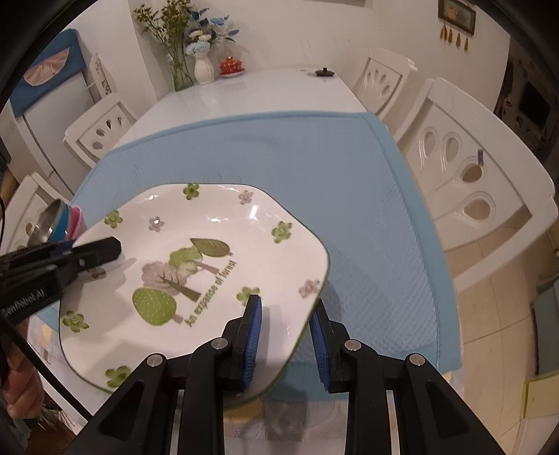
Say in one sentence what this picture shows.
A black gripper is at a white plate decorated with green trees and flowers, above a dining table partly covered by a blue mat.
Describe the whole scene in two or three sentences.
A white dining table with a blue covering stands in a room with a tiled floor, with white chairs along its sides. Vases of flowers sit at the far end of the table, and a small framed picture hangs on the wall behind. In the foreground, black gripper fingers are next to a tilted white plate with a tree and flower design.
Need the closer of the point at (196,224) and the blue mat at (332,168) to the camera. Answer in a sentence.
Checking the point at (196,224) against the blue mat at (332,168), the one with less depth is the point at (196,224).
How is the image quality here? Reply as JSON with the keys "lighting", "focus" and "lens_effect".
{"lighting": "bright indoor light", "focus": "mostly clear, with slight softness", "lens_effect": "wide-angle view with dark rounded corners"}
